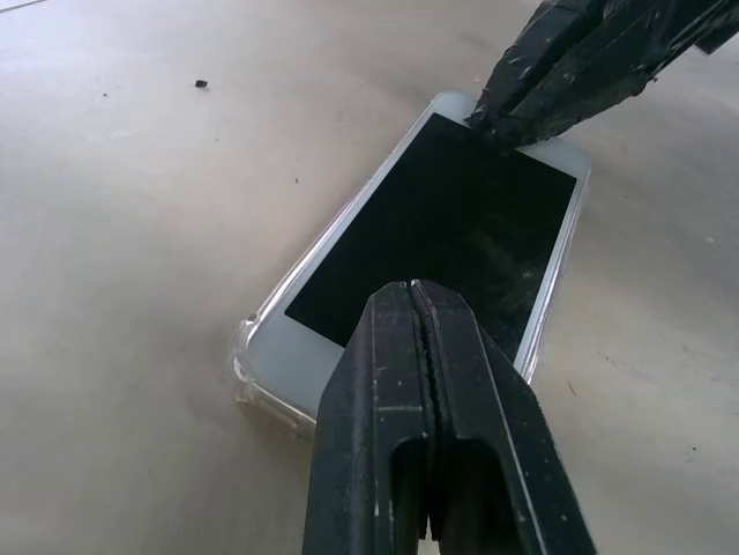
Prompt: How far is the white smartphone at column 443, row 237 from where the picture was taken?
Options: 36.9 centimetres | 7.3 centimetres | 21.5 centimetres | 12.5 centimetres
Response: 12.5 centimetres

Prompt: From the camera's point of view, is pixel column 81, row 287 or pixel column 455, row 379 farther away?
Options: pixel column 455, row 379 | pixel column 81, row 287
Response: pixel column 81, row 287

Prompt: Measure pixel column 353, row 138 to the white smartphone at column 443, row 237, straight line.
Options: 1.9 centimetres | 2.8 centimetres | 6.6 centimetres | 4.3 centimetres
Response: 4.3 centimetres

